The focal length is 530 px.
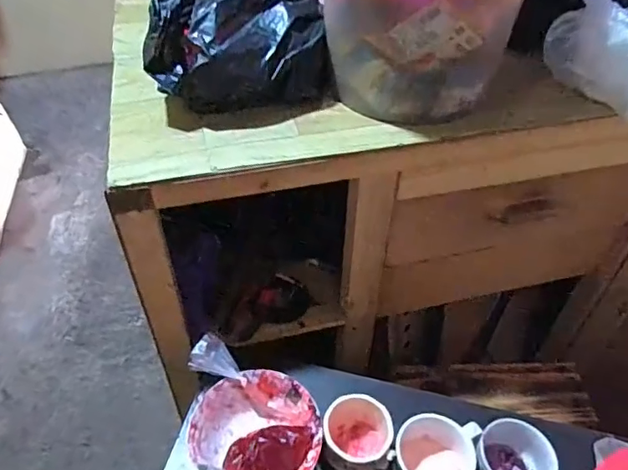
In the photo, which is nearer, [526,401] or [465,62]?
[465,62]

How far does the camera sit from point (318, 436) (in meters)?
0.62

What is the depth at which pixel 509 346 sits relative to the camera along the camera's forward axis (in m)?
1.08

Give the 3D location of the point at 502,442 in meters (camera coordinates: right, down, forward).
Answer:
(0.229, 0.251, 0.657)

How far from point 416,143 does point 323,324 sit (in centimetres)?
34.9

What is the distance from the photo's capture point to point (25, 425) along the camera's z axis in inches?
58.19

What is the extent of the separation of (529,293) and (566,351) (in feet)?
0.43

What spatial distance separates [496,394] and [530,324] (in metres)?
0.29

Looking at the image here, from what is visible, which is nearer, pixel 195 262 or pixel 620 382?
pixel 195 262

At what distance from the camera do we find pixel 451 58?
0.57 metres

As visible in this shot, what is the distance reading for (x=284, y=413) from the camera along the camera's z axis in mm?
666

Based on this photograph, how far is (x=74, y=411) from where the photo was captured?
58.59 inches

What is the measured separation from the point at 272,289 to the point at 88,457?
937 millimetres

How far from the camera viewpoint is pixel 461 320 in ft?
3.32

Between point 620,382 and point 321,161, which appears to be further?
point 620,382

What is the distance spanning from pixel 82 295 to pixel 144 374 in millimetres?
390

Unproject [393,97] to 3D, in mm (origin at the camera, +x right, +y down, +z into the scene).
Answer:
(95, -166, 632)

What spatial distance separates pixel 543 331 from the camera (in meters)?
1.09

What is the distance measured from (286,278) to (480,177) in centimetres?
33.1

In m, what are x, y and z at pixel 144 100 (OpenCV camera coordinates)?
(-0.222, -0.176, 0.679)

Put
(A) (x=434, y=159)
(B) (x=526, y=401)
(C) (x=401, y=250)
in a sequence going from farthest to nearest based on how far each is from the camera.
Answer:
(B) (x=526, y=401) → (C) (x=401, y=250) → (A) (x=434, y=159)

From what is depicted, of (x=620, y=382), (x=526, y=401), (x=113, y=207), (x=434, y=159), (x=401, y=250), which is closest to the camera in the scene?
(x=113, y=207)

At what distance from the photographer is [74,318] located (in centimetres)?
174.5
